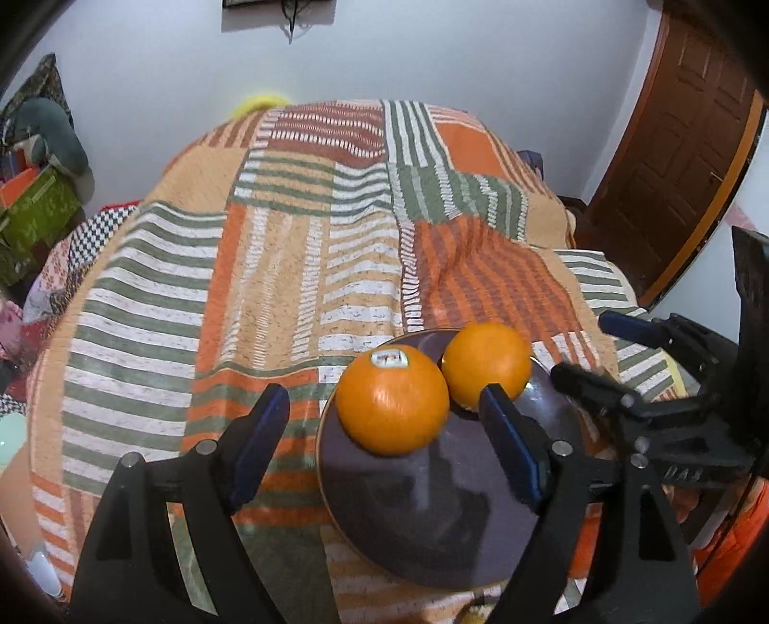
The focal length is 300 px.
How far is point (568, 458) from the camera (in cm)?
6.6
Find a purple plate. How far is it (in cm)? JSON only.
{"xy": [436, 516], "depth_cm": 14.8}
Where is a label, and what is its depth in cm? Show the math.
Location: (388, 358)
Edge pixels: (370, 358), (407, 358)
Size in the image = 407 − 370 = 37 px
Real size ≈ 2.0 cm
Distance from the camera = focal length × real size ÷ size in the image = 300 × 2.0 ÷ 37 = 16.2 cm
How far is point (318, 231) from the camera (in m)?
0.308
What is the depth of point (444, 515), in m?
0.149
